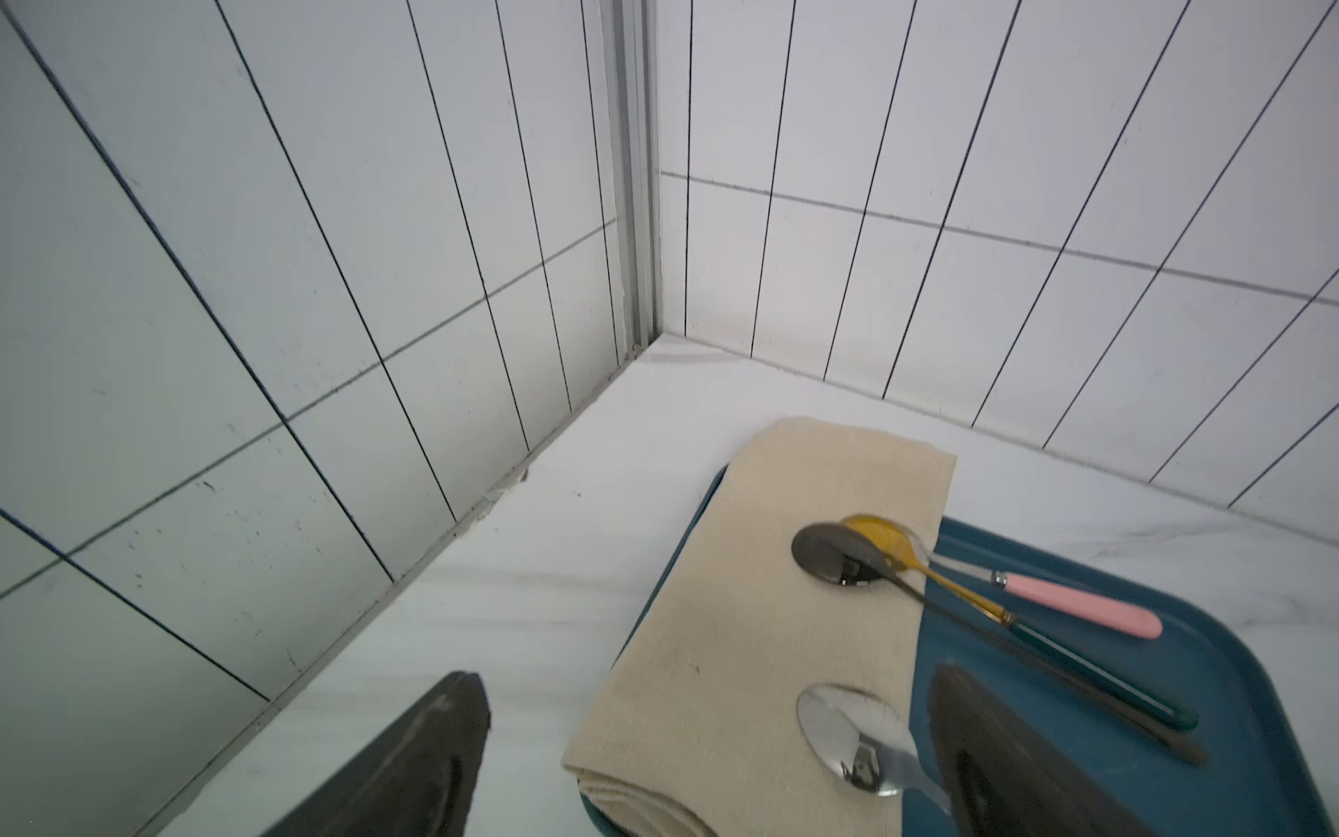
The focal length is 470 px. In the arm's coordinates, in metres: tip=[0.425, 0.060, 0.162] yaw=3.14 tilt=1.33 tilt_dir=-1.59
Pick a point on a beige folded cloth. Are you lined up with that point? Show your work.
Beige folded cloth: at (761, 580)
Going straight down, the gripper lands at: (666, 832)
Offset right in the image ≈ 0.052 m
Offset up in the image ≈ 0.108 m
Image right, in the arm's axes = (cos(yaw), sin(yaw)) = (cos(3.14), sin(3.14)) = (-1.000, 0.002)
Image up, in the arm's axes = (-sin(yaw), cos(yaw)) = (-0.002, -1.000)
Move = offset right · image right + offset up · image up = 0.052 · (-1.000, 0.002) + 0.108 · (-0.002, -1.000) = (-0.052, -0.108) m
New position = tip + move = (0.425, 0.060) + (-0.052, -0.108) = (0.373, -0.048) m
Distance to move = √((-0.052)² + (-0.108)²) = 0.120 m
Lined up (within 0.02 m)? 0.120 ≥ 0.02, so no
